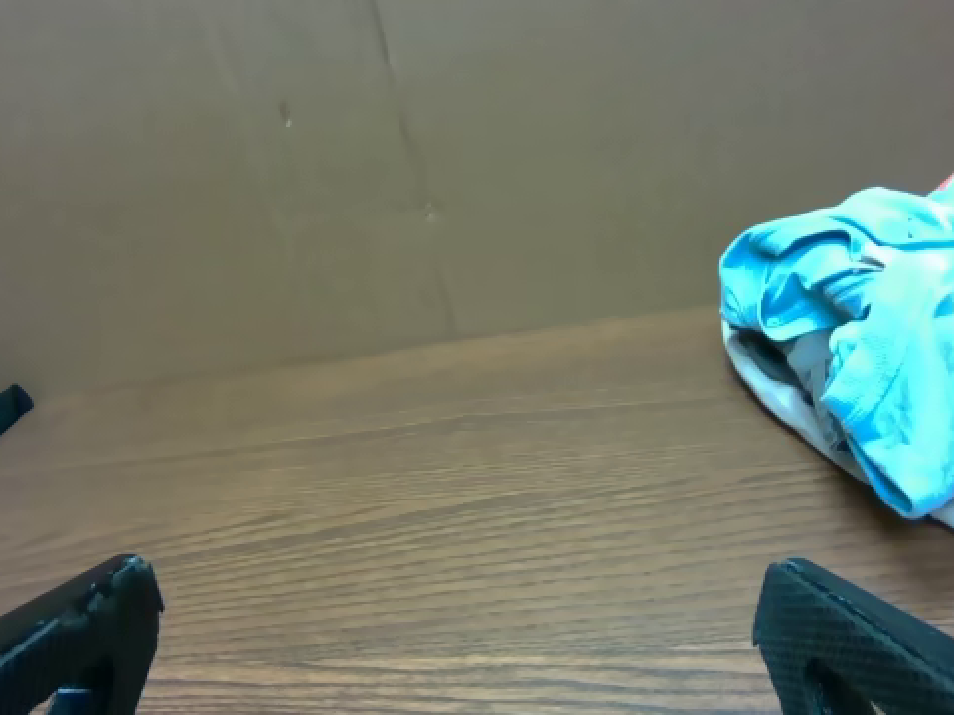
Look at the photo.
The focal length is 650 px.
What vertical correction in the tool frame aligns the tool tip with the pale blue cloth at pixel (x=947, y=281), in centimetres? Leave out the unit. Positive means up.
-2.1
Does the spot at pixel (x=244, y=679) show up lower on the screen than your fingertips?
yes
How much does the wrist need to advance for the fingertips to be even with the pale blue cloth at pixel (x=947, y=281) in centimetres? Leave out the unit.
21.5
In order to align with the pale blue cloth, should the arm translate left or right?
right
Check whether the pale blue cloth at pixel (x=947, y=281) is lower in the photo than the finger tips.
no
